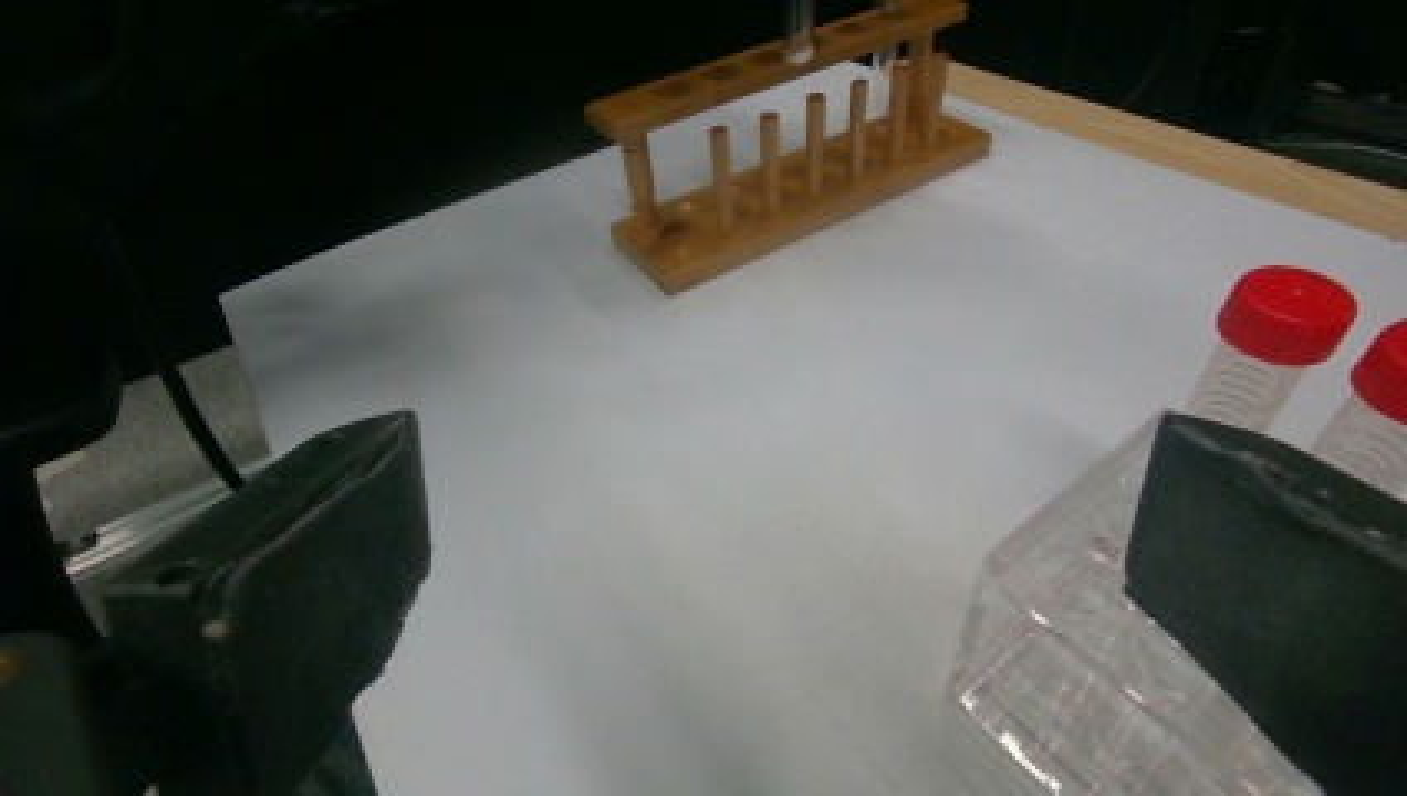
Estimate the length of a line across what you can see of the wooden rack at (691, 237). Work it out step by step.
Real span: about 10.1 cm
Edge pixels: (764, 48), (824, 227)
Apparent span = sqrt((824 - 764)^2 + (227 - 48)^2) = 189 px
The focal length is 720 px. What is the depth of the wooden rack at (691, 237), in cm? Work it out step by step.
Distance = focal length * real span / apparent span = 720 * 10.1 / 189 = 38.5 cm
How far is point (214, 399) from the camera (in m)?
1.31
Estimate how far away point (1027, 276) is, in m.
0.36
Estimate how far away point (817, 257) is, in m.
0.40
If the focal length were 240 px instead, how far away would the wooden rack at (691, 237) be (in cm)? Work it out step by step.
Distance = focal length * real span / apparent span = 240 * 10.1 / 189 = 12.8 cm
